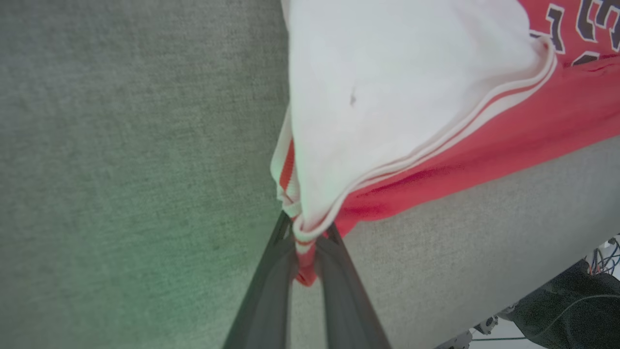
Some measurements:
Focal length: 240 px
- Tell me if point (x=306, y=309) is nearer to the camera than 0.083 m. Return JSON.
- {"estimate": false}
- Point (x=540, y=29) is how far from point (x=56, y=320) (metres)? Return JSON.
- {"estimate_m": 0.298}
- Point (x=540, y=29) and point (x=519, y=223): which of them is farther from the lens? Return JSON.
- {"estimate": "point (x=519, y=223)"}
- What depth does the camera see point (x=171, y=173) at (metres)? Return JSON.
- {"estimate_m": 0.104}
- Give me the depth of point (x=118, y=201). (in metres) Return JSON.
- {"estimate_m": 0.101}
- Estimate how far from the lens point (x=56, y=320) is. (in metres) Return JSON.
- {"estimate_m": 0.101}
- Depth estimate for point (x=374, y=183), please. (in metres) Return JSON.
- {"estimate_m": 0.122}
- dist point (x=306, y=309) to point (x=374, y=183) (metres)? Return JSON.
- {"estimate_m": 0.081}
